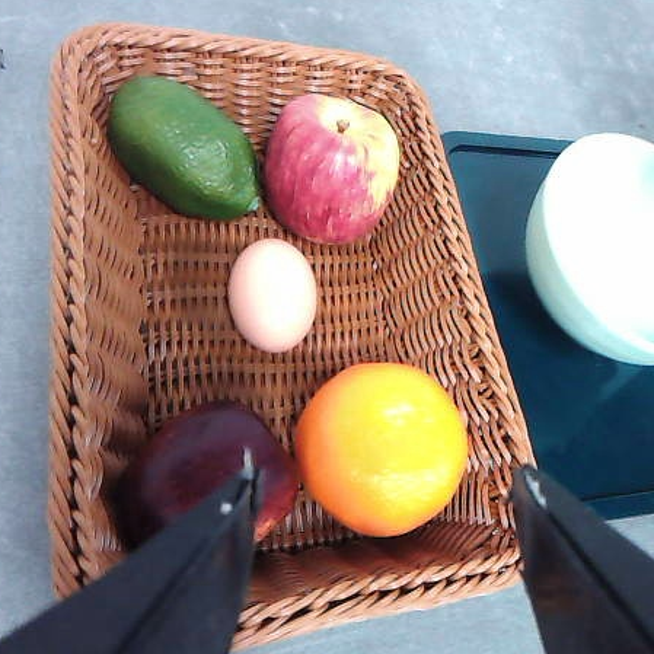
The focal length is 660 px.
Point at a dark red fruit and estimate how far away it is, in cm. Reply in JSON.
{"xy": [194, 453], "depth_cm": 24.9}
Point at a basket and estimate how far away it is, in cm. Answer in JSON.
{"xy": [146, 344], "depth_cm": 32.2}
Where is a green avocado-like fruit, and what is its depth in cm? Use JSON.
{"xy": [175, 143], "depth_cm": 31.9}
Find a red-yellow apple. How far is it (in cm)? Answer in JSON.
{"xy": [334, 150], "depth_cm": 32.2}
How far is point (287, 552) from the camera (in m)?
0.300
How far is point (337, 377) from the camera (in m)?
0.299
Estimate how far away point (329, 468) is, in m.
0.273
